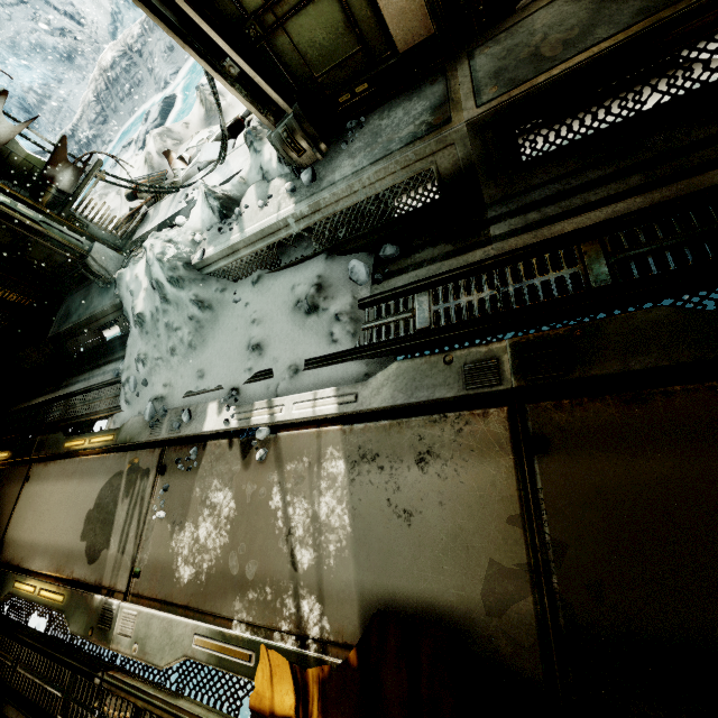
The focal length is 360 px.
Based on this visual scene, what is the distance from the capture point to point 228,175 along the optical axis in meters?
4.55

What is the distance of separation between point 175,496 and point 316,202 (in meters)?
3.12

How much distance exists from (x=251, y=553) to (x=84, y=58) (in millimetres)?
32139

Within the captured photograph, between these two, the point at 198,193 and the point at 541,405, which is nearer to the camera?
the point at 541,405

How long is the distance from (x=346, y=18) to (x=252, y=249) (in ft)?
6.75

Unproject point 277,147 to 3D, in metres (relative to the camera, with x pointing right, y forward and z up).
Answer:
(-0.78, 3.44, 2.02)

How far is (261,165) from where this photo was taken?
13.0 feet

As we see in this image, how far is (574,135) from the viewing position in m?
2.41

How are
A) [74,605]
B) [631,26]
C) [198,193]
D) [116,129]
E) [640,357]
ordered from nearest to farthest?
[640,357]
[631,26]
[74,605]
[198,193]
[116,129]

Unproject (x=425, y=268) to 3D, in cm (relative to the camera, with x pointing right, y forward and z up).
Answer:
(54, 288, 72)

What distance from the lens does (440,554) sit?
81.2 inches

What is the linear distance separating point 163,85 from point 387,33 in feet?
49.7

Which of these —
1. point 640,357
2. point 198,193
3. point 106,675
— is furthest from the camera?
point 198,193

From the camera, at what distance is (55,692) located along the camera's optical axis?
337 cm

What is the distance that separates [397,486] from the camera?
235 centimetres

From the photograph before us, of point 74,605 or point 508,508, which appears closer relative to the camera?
point 508,508

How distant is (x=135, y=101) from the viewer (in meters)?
15.0

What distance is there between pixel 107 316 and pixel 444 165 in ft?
16.6

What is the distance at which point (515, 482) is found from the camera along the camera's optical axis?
199cm

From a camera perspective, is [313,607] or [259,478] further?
[259,478]

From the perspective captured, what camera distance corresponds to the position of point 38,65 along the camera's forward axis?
21.7m

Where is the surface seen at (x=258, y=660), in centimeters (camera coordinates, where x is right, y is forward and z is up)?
(-66, 238, -199)

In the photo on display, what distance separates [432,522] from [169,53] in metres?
18.8
